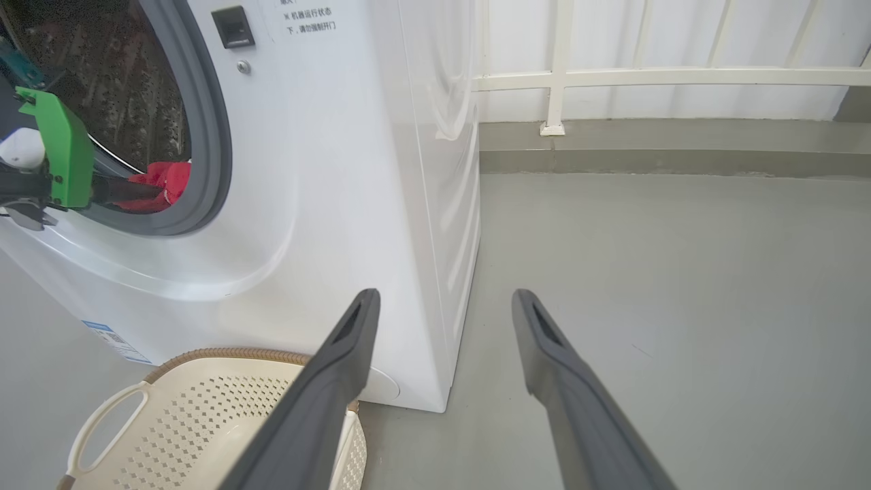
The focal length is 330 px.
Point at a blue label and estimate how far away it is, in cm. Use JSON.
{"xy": [111, 339], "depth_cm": 53.7}
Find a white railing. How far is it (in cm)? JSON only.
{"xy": [558, 75], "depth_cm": 95.3}
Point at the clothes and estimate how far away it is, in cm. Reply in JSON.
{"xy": [166, 180], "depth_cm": 35.0}
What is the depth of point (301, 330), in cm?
38.4
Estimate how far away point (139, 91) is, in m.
0.534
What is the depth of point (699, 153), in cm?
87.4
